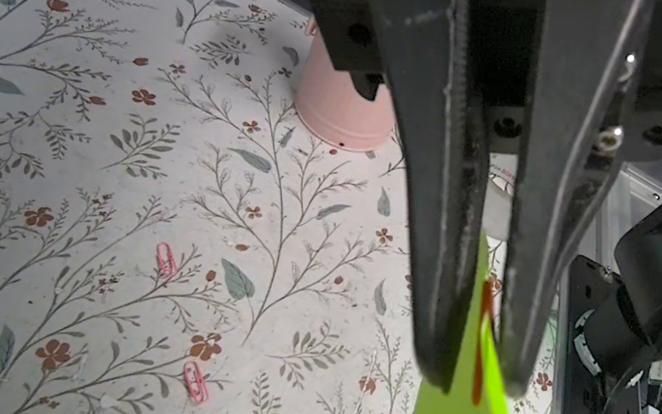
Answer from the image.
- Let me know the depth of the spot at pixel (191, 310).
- Its depth is about 16in.
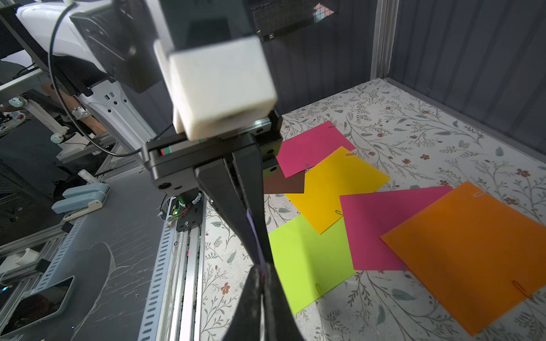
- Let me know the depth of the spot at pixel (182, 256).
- Its depth is about 18in.
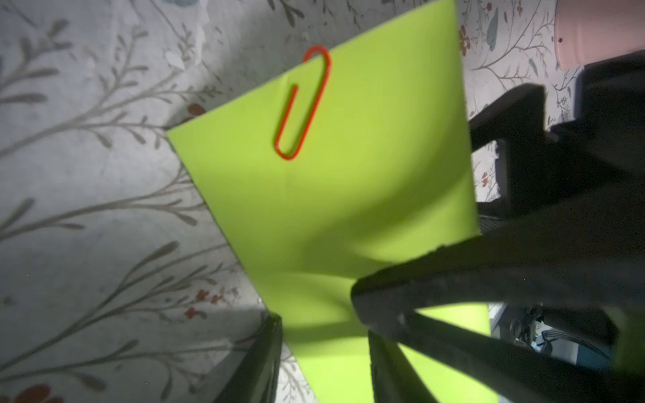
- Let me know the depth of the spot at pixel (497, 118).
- Its depth is about 4in.
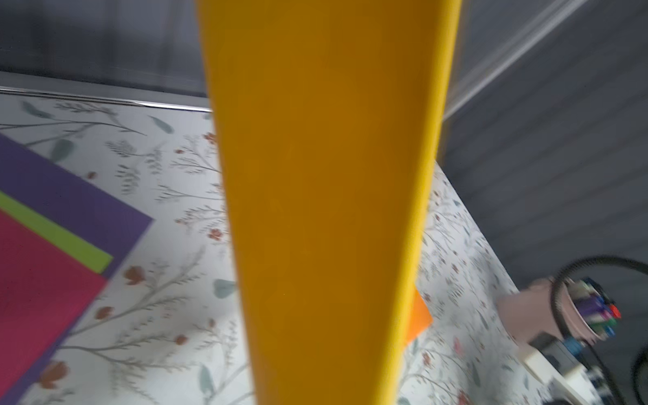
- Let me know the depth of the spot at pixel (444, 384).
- Its depth is about 15in.
